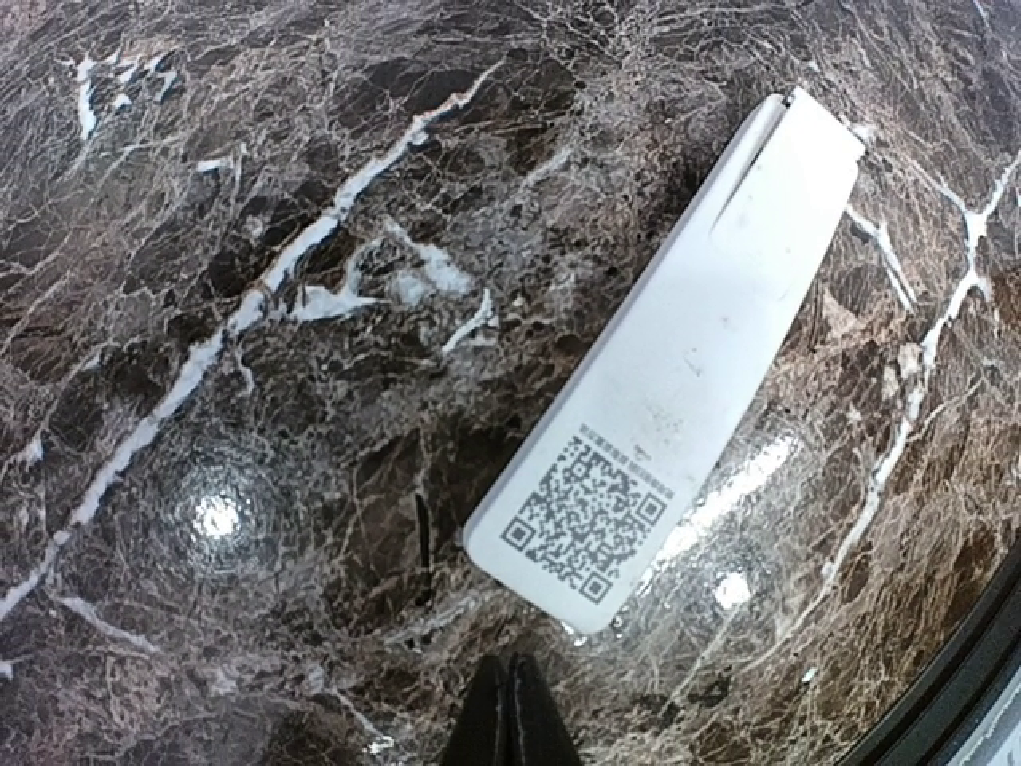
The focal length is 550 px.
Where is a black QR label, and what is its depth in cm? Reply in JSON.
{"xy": [591, 514], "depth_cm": 10.6}
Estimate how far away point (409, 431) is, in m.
0.13
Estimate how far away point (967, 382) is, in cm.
14.6
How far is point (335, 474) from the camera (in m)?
0.12
